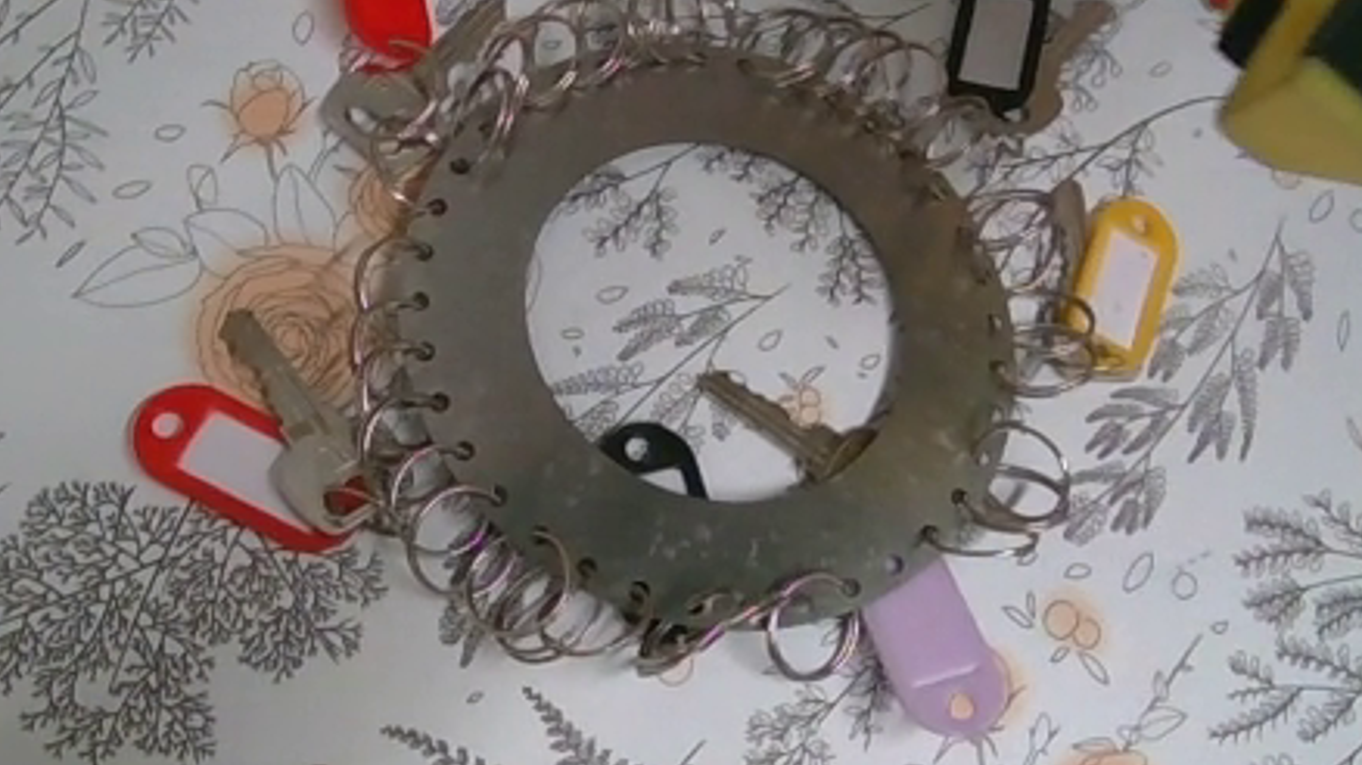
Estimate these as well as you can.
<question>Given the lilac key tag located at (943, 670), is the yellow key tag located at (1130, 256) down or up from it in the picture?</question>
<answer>up</answer>
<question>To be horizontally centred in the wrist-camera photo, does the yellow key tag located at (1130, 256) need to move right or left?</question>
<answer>left</answer>
